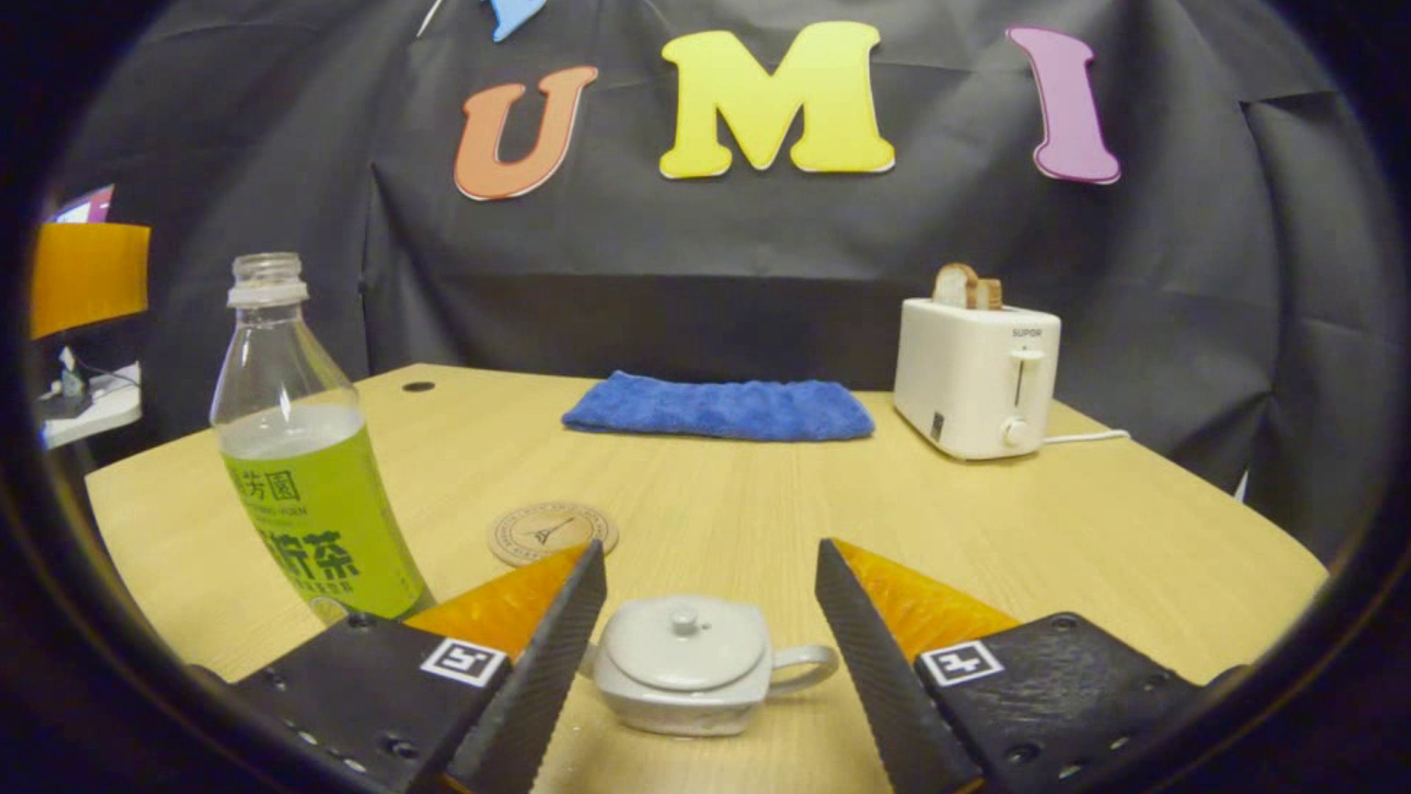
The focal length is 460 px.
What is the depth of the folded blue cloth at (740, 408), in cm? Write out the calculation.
Real size ≈ 34.8 cm
Opposite edges: (579, 401), (869, 415)
Apparent size = √((869 − 579)² + (415 − 401)²) = 290 px
Depth = focal length × real size / apparent size = 460 × 34.8 / 290 = 55.2 cm
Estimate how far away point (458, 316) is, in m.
0.780
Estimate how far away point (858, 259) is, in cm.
59.5
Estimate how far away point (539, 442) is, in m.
0.446
